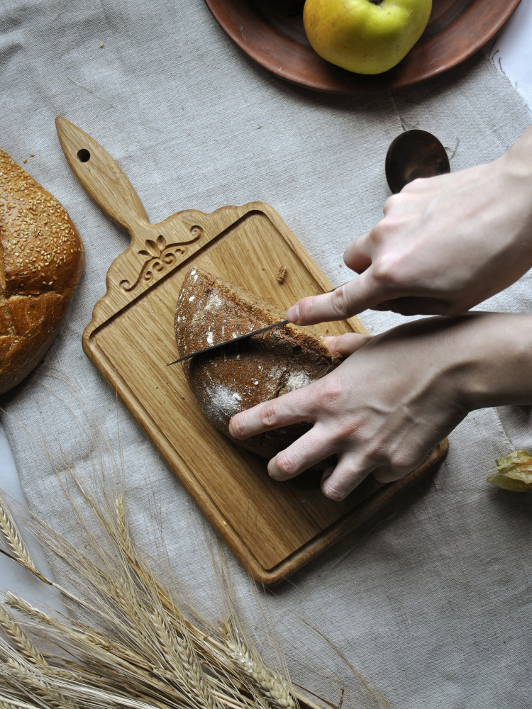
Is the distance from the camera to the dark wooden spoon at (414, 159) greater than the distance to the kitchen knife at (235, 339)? Yes
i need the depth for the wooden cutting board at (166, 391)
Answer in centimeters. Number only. 55.4
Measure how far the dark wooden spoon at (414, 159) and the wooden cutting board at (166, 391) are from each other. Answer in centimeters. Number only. 29.6
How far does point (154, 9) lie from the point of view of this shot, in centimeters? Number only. 57.8
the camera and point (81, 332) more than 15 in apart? Yes
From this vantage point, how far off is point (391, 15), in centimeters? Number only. 50.6
